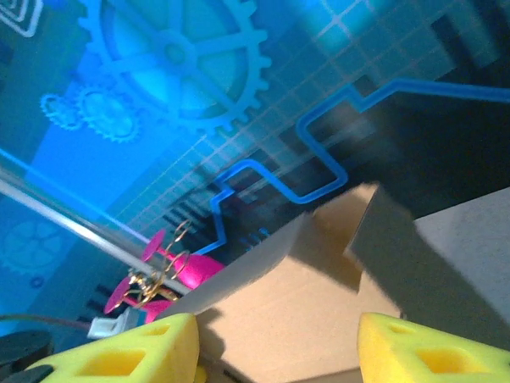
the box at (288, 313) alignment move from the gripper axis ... right by 0.4 in, then down by 5.1 in
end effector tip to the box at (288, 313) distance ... 7.5 in
